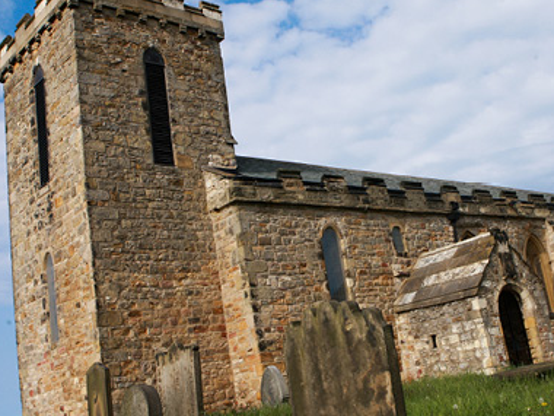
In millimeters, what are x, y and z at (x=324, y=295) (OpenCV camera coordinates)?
(1109, 2036, 15403)

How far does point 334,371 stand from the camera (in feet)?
16.7

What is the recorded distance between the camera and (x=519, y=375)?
10428 mm

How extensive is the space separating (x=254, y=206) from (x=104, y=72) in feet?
15.1

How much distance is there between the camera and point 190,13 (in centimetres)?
1741

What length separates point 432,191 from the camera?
67.0 feet

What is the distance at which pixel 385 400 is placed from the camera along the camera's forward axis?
470cm

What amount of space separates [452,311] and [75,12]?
1088cm

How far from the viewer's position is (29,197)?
1710cm

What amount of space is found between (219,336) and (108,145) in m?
4.87

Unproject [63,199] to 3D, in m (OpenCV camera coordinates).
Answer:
(-4.75, -0.19, 15.34)

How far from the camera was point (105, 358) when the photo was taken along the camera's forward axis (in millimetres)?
13390

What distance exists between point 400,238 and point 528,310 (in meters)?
4.03

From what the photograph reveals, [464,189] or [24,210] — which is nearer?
[24,210]

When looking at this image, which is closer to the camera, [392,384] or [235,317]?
[392,384]

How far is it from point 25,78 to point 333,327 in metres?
14.9

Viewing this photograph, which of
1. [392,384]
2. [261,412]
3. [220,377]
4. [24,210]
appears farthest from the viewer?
[24,210]

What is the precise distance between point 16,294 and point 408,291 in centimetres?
1001

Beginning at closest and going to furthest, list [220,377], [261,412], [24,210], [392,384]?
[392,384], [261,412], [220,377], [24,210]

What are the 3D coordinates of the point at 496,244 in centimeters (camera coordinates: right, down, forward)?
(506, 84, 1497)

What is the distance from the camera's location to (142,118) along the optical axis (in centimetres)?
1572

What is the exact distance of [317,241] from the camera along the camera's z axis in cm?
1584

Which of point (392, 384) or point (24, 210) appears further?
point (24, 210)
